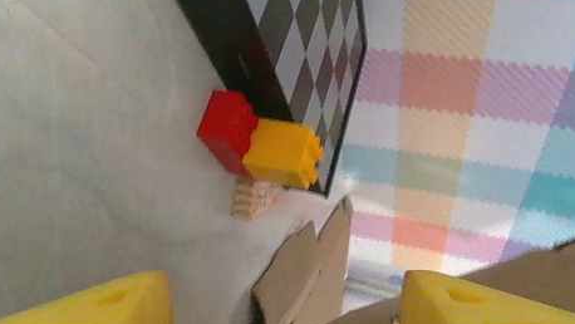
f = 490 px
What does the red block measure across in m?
roughly 0.032 m
